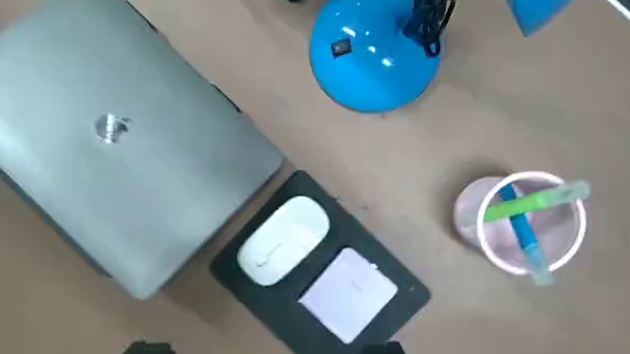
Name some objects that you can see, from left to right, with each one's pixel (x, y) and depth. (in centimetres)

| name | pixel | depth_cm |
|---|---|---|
| white computer mouse | [297, 226] | 46.1 |
| white sticky note pad | [349, 295] | 48.0 |
| blue marker | [529, 243] | 37.3 |
| pink cup | [559, 231] | 38.5 |
| green marker | [579, 190] | 34.6 |

